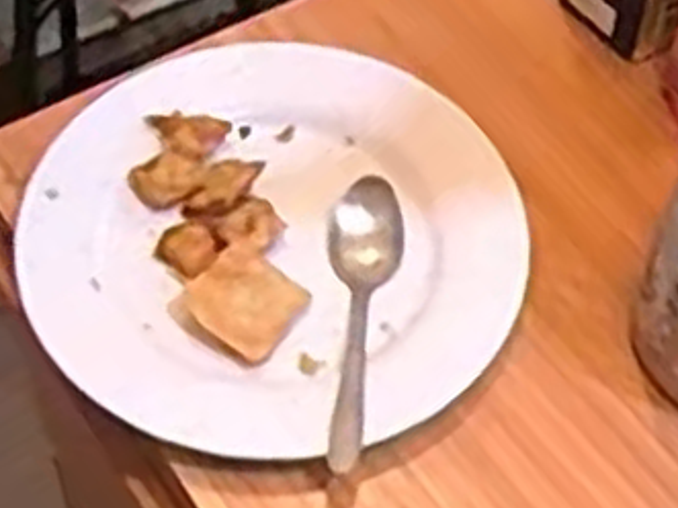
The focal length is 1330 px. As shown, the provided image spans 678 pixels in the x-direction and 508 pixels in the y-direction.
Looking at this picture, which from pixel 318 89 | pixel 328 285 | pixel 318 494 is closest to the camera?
pixel 318 494

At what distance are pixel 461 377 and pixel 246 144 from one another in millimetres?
186

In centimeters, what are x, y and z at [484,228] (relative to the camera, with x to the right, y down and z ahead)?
(7.5, -1.3, 68.6)

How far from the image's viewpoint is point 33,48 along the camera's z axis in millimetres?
1785

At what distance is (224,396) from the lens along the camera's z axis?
2.115 ft

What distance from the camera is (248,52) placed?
29.35 inches

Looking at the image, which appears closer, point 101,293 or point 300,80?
point 101,293

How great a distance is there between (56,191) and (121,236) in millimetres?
41

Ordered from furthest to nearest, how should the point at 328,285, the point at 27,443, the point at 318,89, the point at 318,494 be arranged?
the point at 27,443
the point at 318,89
the point at 328,285
the point at 318,494

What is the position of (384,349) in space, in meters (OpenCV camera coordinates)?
(0.022, 0.047, 0.659)

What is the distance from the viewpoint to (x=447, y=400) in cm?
63.2

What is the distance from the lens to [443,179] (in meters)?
0.713

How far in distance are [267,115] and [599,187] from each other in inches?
7.53

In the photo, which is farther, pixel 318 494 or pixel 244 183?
pixel 244 183

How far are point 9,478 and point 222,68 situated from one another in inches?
47.08

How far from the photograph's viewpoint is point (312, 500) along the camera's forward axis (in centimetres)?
61.5

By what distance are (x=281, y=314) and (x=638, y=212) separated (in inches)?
8.56

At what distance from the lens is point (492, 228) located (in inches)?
26.93

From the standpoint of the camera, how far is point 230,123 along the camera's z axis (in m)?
0.731

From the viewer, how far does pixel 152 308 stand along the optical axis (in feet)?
2.195

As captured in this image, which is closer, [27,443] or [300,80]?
[300,80]

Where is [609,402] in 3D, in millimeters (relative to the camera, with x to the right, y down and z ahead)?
(131, 72, 644)

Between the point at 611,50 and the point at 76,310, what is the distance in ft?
1.140
